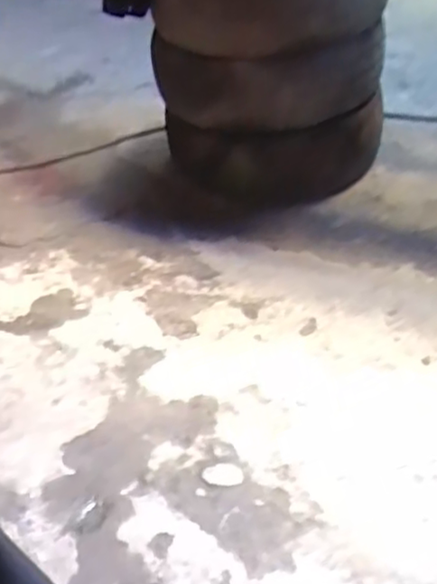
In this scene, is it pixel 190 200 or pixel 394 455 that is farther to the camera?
pixel 190 200

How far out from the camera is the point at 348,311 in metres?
1.29

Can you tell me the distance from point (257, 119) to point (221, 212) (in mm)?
279

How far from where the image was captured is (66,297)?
52.88 inches

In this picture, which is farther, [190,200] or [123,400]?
[190,200]

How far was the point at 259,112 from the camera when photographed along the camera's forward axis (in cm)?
148.9

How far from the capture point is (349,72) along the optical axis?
147.1cm

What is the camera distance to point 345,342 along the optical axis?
1212mm

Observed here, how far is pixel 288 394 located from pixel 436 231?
59.9 centimetres

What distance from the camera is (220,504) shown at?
3.067 ft

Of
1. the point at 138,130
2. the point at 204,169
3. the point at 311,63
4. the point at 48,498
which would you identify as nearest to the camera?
the point at 48,498

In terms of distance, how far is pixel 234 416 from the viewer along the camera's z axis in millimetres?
1085

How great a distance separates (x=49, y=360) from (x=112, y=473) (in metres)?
0.30

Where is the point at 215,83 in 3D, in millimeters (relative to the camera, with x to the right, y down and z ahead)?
(-7, -439, 1427)

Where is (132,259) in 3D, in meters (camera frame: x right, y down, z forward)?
(-0.184, -0.070, 1.446)

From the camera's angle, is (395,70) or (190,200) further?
(395,70)

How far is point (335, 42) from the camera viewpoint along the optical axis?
1.39 metres

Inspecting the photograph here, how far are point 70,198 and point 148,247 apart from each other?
380 millimetres

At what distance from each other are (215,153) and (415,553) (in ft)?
3.34

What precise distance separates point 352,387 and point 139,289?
0.48 metres

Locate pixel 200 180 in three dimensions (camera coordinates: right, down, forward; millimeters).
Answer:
(-43, -273, 1662)

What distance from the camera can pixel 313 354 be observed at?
1192 millimetres

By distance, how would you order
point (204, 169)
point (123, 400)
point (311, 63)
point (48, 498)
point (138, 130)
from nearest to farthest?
point (48, 498) → point (123, 400) → point (311, 63) → point (204, 169) → point (138, 130)
